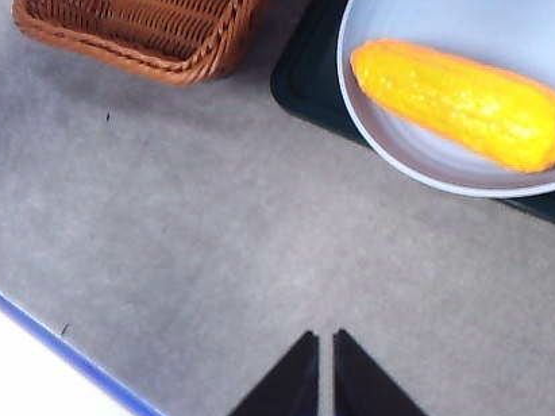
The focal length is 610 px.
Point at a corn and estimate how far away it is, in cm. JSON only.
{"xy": [493, 110], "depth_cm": 31.2}
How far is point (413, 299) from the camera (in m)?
0.346
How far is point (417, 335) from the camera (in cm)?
33.9
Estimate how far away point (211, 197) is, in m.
0.410
